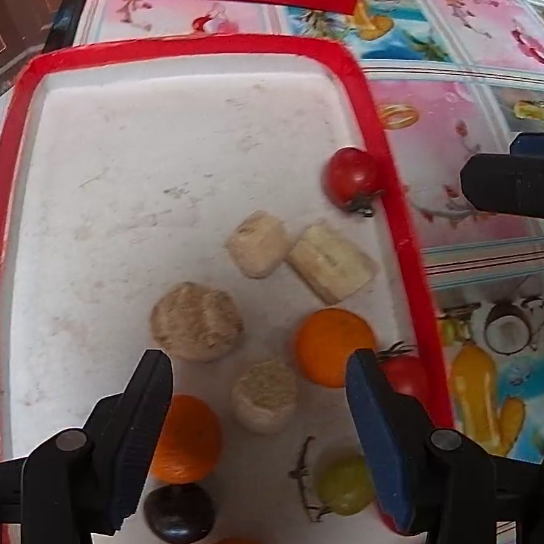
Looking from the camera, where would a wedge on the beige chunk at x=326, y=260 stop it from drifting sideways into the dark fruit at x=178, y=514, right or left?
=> Left.
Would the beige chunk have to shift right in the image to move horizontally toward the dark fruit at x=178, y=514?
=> No.
